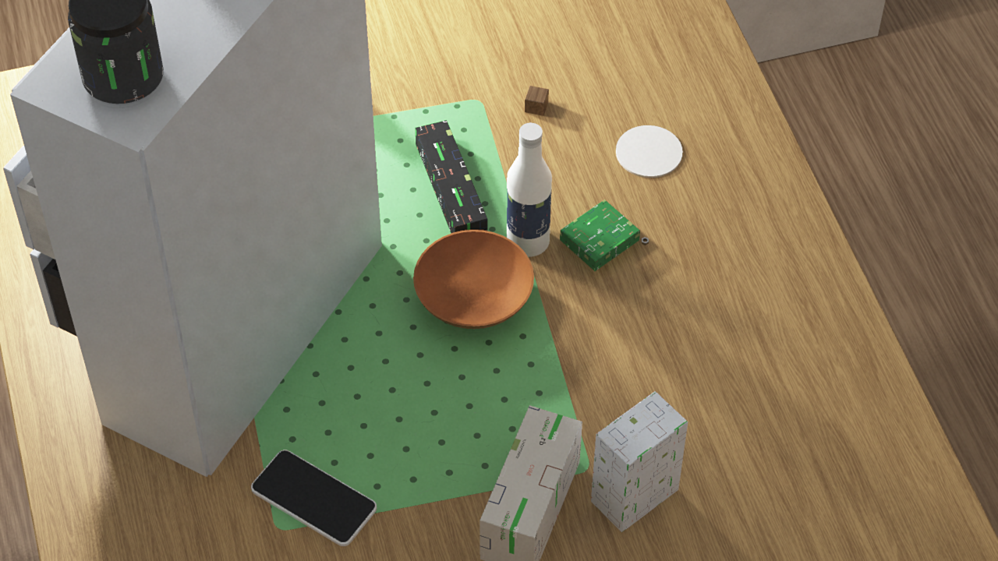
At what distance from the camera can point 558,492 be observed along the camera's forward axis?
256.7 centimetres

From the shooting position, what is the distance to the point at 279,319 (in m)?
2.649

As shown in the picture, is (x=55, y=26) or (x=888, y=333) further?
(x=55, y=26)

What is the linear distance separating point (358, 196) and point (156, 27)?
543 millimetres

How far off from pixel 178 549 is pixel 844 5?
6.450ft

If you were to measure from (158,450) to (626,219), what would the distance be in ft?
2.364

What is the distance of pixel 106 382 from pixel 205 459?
0.522 ft

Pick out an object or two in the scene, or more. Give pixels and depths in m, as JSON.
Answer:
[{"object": "box", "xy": [599, 235], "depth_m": 2.860}]

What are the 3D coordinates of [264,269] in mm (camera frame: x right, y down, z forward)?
(-289, -14, 2542)

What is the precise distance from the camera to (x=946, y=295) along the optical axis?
146.31 inches

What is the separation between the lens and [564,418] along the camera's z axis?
259.1 cm

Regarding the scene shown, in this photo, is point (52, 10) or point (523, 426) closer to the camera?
point (523, 426)

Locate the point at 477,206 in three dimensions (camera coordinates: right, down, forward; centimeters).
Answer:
(-3.0, -10.4, 287.1)

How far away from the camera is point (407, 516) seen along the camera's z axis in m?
2.618

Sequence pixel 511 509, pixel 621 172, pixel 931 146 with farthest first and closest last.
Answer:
pixel 931 146
pixel 621 172
pixel 511 509

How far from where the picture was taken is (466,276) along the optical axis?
2841 mm

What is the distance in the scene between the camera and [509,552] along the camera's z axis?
2540 mm

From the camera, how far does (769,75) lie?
4036 mm
